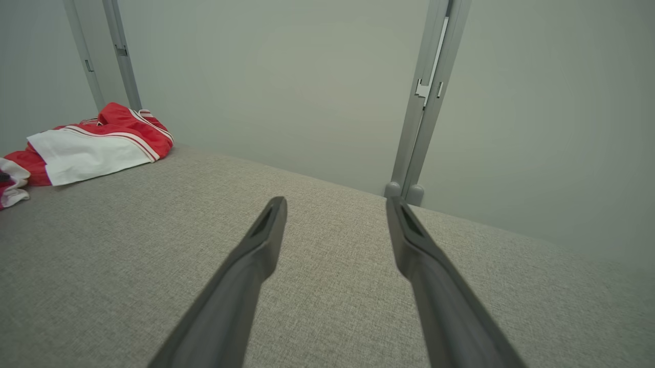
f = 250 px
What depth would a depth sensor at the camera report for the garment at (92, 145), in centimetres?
31.6cm

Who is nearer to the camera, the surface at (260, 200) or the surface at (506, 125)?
the surface at (260, 200)

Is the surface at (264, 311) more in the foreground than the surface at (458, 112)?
yes

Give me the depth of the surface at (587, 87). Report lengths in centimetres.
39.5cm

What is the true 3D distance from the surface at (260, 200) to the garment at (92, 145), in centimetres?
23.6cm

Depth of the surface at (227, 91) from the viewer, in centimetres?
64.6cm

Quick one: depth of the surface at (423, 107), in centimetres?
51.9cm

